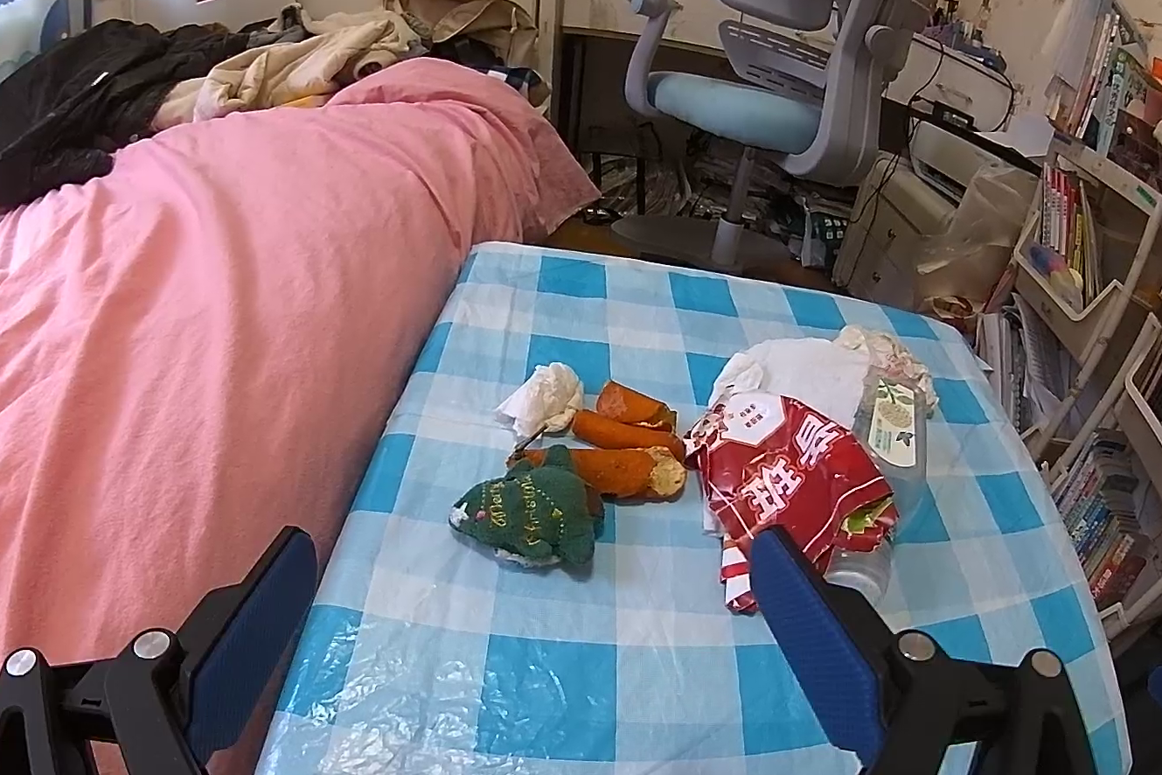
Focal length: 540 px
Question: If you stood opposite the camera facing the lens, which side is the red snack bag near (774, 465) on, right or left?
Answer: Left

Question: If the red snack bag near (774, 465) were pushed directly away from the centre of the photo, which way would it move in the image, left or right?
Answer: Right

